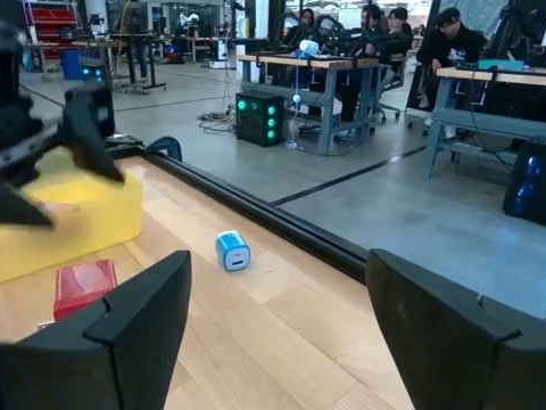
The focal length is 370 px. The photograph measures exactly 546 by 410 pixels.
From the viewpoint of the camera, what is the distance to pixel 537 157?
223.8cm

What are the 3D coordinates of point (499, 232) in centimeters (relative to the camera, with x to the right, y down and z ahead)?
(129.1, 15.9, 218.4)

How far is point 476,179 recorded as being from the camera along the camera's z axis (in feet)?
9.59

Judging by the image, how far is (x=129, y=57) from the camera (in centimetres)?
499.0

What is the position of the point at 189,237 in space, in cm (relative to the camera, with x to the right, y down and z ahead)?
(-10.4, 4.0, 45.4)

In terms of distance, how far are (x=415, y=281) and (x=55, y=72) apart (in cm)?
571.4

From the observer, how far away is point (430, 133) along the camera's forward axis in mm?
2947

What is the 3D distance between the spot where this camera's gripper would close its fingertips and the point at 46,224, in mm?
188

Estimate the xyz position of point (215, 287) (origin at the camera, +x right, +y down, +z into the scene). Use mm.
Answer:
(-58, 82, 367)

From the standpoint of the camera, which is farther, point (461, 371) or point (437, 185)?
point (437, 185)

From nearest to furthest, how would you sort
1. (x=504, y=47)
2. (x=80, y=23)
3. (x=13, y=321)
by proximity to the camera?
(x=13, y=321)
(x=504, y=47)
(x=80, y=23)

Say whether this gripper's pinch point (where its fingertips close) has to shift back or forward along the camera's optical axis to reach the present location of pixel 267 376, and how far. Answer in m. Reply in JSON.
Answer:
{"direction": "forward", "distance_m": 0.165}

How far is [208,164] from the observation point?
3.05m

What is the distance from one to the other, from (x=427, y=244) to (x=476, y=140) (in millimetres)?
1382

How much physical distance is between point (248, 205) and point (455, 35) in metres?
2.74

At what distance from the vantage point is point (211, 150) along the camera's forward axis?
3.39m

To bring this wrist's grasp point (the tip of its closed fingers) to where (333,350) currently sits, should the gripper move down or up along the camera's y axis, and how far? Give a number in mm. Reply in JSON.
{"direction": "down", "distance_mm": 99}

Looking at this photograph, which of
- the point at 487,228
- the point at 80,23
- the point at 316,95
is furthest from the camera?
the point at 80,23

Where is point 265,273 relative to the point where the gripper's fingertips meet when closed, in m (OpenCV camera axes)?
(-0.012, 0.054, 0.281)

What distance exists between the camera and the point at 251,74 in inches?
155.59

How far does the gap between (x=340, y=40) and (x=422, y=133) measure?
4.657 feet

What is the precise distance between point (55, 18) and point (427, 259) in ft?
16.40

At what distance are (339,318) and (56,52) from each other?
560.2cm

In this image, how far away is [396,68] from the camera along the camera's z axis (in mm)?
4116

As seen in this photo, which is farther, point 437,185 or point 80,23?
point 80,23

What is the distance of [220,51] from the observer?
5557 millimetres
